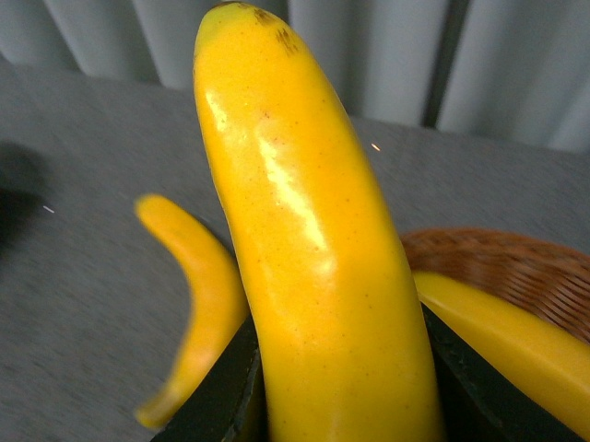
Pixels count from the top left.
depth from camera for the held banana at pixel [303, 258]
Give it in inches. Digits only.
3
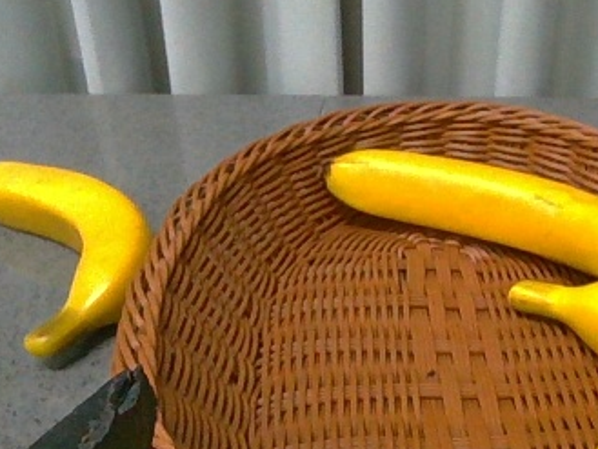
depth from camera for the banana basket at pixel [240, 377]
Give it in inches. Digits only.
12
